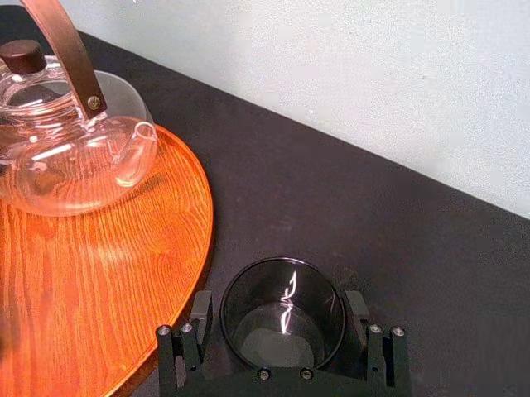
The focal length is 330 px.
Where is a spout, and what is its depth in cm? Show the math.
Pixel: (138, 152)
Endpoints: (122, 148), (151, 163)
Size in the image = √((151 - 122)² + (163 - 148)²) = 33 px
True size ≈ 2.4 cm
Depth = focal length × true size / size in the image = 330 × 2.4 / 33 = 24.0 cm
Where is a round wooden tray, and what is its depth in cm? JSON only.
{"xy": [91, 281], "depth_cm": 24.1}
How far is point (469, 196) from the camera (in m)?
0.308
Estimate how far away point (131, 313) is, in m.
0.224
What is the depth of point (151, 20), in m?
0.437
